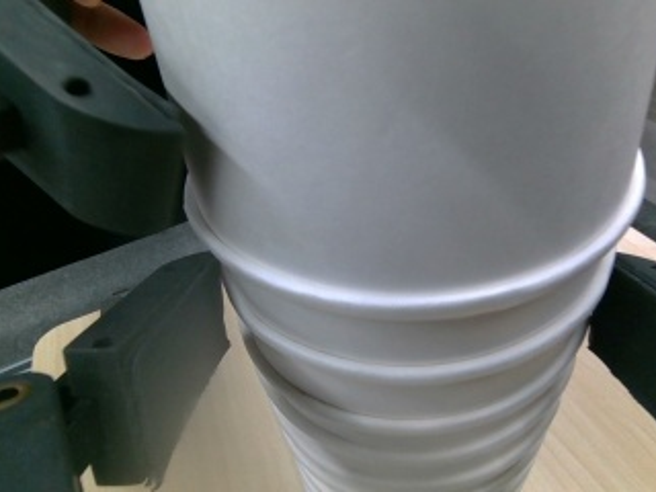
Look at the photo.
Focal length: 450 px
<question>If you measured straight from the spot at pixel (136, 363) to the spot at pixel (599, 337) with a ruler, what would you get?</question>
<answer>Best guess: 87 mm.</answer>
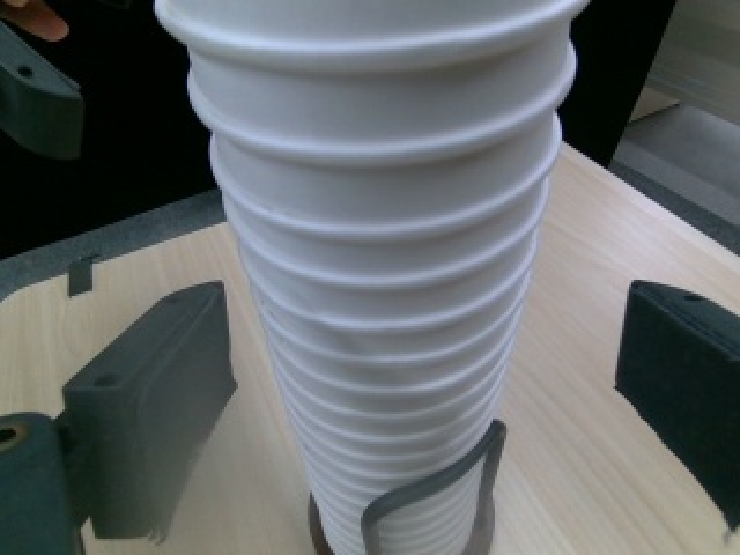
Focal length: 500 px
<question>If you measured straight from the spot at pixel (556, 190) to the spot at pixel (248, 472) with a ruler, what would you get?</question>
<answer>Best guess: 392 mm.</answer>
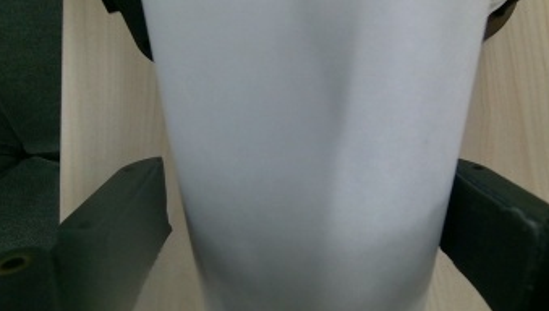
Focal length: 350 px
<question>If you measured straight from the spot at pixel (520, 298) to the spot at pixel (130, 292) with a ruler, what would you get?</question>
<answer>Best guess: 79 mm.</answer>
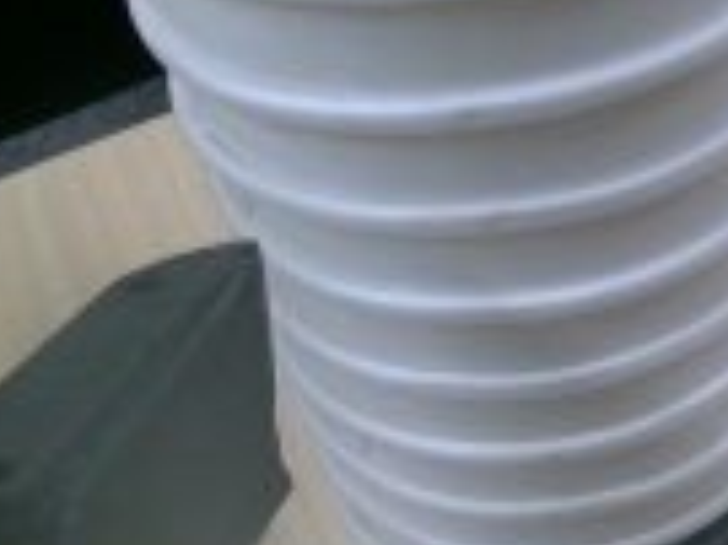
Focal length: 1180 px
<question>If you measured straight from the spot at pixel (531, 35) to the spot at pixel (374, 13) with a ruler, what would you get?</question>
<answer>Best guess: 15 mm.</answer>
